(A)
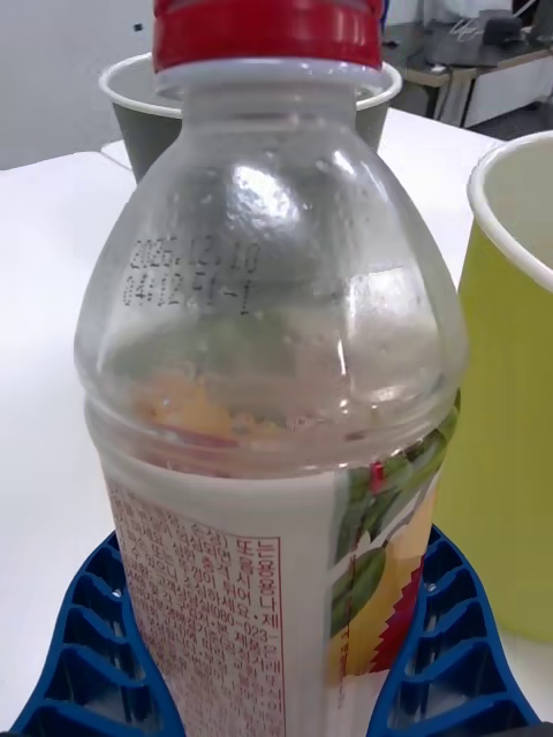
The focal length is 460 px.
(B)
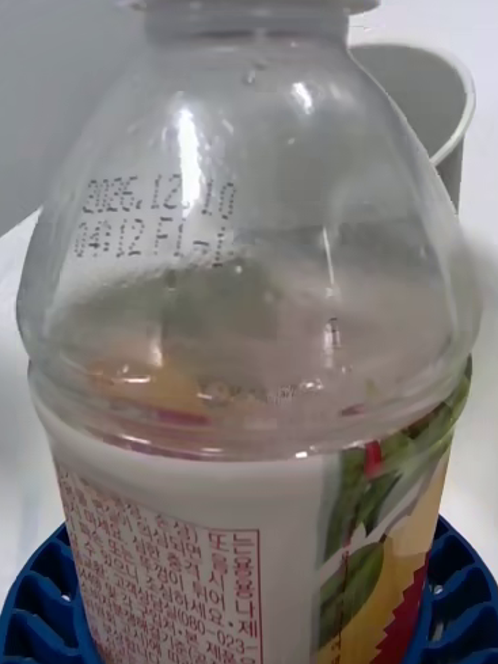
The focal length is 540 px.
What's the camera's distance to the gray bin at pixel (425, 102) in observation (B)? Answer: About 41.1 cm
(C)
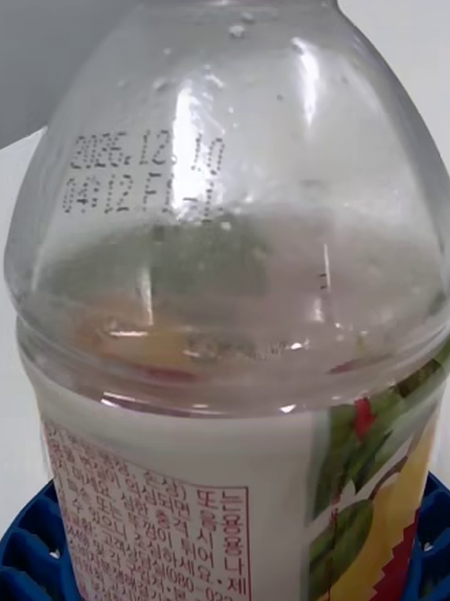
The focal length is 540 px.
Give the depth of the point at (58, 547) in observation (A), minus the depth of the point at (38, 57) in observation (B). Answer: -94.7 cm
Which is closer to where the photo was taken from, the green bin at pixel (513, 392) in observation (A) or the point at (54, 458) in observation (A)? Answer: The green bin at pixel (513, 392) in observation (A)
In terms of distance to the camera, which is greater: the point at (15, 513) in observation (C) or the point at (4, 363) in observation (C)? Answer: The point at (4, 363) in observation (C)
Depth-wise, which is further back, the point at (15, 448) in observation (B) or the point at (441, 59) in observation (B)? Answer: The point at (15, 448) in observation (B)
